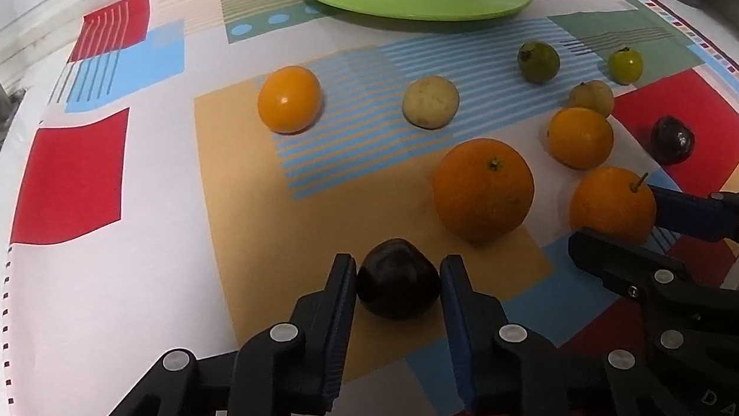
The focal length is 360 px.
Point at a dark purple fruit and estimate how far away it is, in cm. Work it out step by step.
Position in the image: (396, 282)
Edges: (367, 254), (424, 311)
Span in pixels = sqrt((424 - 367)^2 + (311 - 254)^2) = 81 px
True span ≈ 2.6 cm
Distance = focal length * true span / span in pixels = 360 * 2.6 / 81 = 11.6 cm
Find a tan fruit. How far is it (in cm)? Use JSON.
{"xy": [594, 95], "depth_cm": 18.6}
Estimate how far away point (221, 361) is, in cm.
6.9
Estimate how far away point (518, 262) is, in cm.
14.3
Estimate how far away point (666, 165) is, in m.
0.183
